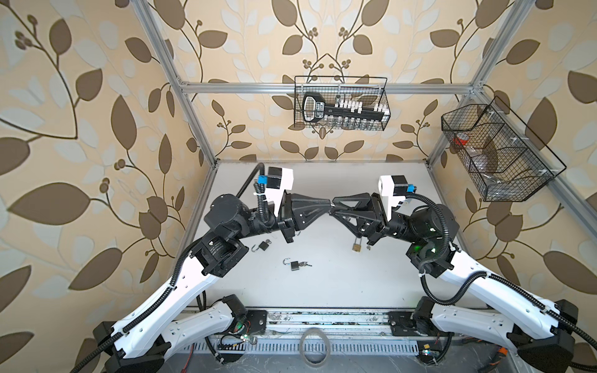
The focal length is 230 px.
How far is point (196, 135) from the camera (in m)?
1.117
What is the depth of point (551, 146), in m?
0.641
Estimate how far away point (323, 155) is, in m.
1.240
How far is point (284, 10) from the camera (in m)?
0.752
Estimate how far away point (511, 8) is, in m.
0.741
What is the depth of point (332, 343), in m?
0.719
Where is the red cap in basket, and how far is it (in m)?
(461, 139), 0.890 m
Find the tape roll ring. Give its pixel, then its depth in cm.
(319, 331), 75.2 cm
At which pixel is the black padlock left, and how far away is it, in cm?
(264, 245), 93.4 cm
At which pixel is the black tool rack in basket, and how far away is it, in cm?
(314, 109), 86.6 cm
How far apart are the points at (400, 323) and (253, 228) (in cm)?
61.8
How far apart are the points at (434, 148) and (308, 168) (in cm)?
66.2
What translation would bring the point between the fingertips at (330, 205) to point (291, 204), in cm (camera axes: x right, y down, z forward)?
-8.0, -0.5, -1.8
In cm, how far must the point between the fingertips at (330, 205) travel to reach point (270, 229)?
13.1
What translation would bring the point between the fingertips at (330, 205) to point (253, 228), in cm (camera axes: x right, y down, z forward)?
-15.6, 4.5, -1.4
